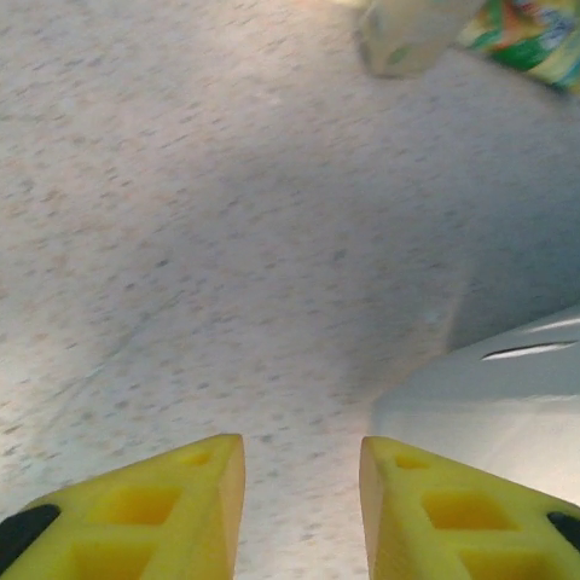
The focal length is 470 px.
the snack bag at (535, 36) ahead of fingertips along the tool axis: 0.304 meters
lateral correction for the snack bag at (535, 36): right
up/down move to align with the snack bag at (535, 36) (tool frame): up 0.082 meters
